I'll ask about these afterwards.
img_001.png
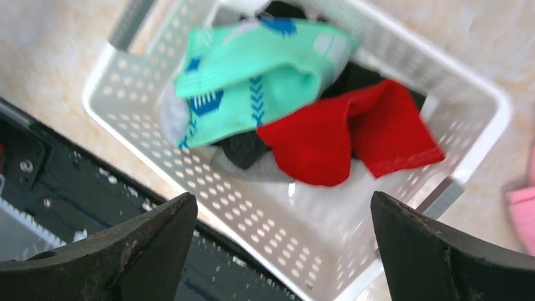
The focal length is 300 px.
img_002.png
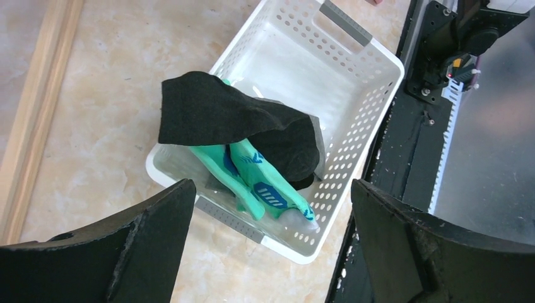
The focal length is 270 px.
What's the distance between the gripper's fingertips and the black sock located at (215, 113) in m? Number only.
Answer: 0.125
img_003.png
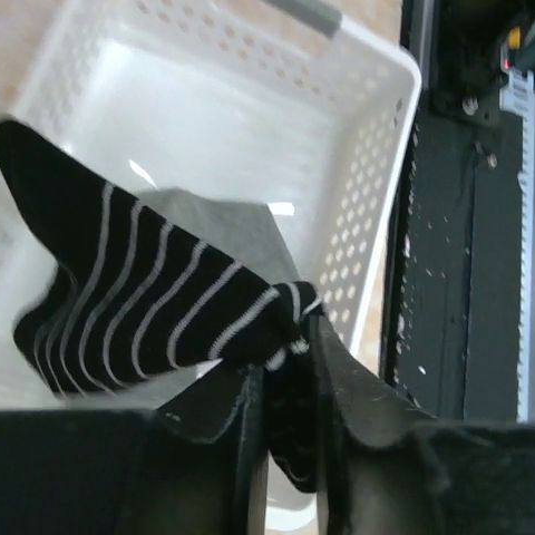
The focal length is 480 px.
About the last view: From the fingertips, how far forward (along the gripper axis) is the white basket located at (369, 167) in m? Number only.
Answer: 0.183
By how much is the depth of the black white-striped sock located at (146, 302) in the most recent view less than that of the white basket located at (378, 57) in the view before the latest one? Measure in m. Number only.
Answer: 0.231
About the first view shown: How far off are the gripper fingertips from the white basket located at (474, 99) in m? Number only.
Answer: 0.171
